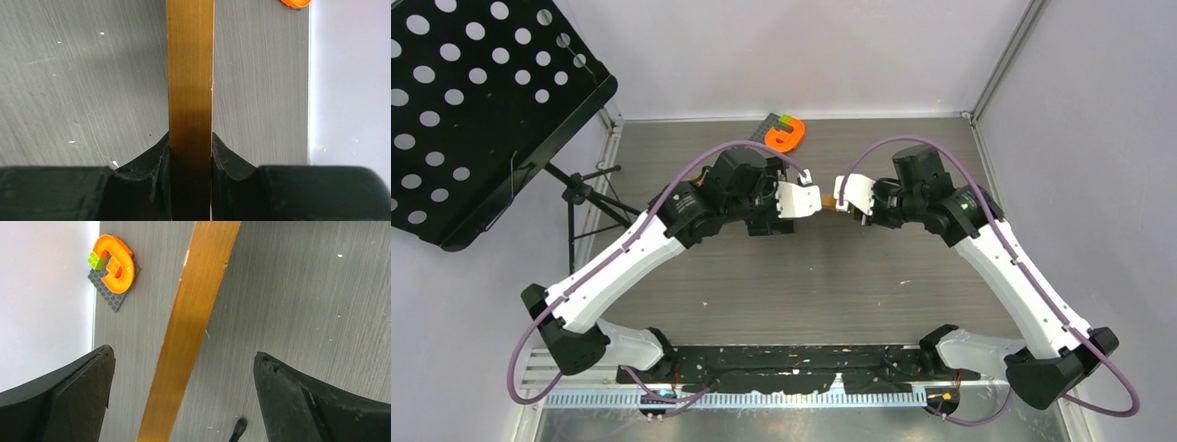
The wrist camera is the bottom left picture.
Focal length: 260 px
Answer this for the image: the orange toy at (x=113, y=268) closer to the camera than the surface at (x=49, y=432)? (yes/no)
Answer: no
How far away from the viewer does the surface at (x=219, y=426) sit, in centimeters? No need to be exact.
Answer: Maybe 50 centimeters.
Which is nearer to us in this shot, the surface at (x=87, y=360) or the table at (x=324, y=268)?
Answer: The surface at (x=87, y=360) is closer.
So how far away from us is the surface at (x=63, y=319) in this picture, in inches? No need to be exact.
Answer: Close to 24 inches.
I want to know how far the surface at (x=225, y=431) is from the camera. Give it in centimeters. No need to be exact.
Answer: Approximately 49 centimeters.
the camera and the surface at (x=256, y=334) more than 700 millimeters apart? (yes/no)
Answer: no
